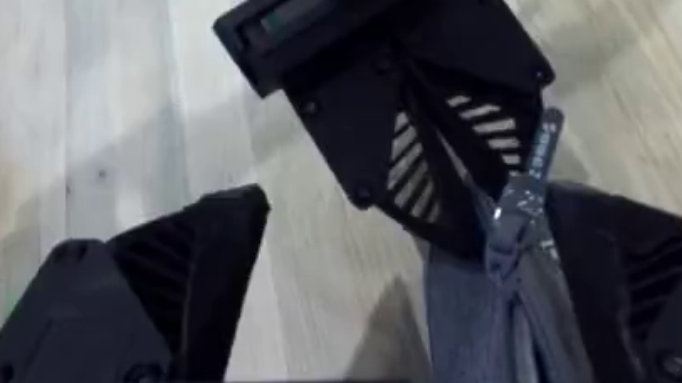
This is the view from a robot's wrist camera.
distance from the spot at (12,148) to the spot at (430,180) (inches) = 14.1
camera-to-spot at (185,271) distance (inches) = 6.0
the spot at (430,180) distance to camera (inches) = 9.0
